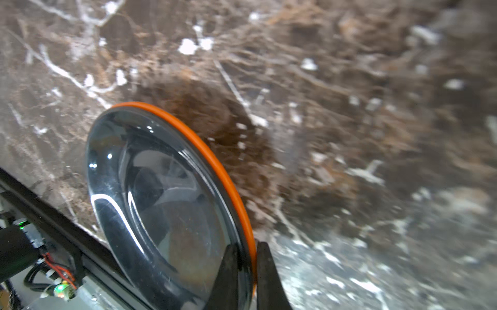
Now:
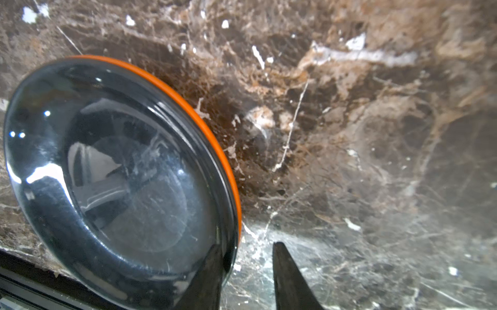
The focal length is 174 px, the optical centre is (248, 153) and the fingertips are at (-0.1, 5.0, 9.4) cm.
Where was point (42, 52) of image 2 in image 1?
[190, 83]
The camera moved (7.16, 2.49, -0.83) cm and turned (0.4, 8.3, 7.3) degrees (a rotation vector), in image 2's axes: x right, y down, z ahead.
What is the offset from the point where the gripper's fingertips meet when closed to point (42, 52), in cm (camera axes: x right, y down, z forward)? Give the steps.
Match in image 1: (190, 83)
Lens distortion: small
With the camera's turn undone = (190, 83) rotated by (-0.4, -8.3, -7.3) degrees = (151, 90)
Shift in x = 151 - 42 = 109 px
Pixels from centre = 151 - 248 = -97 px
Depth = (focal length * move right - pixels from centre * move ahead) / shift = (174 * 7.16 - (-97) * (-0.83)) / 109 = (1245.84 - 80.51) / 109 = 1165.33 / 109 = 10.7 cm
Right of the camera: about -12.7 cm
Down from the camera: about -5.8 cm
Offset = (right, down, depth) - fingertips = (-12.7, -5.8, 10.7) - (-0.1, 5.0, 9.4) = (-12.6, -10.8, 1.3) cm
If I closed now, would that point be between the fingertips? no
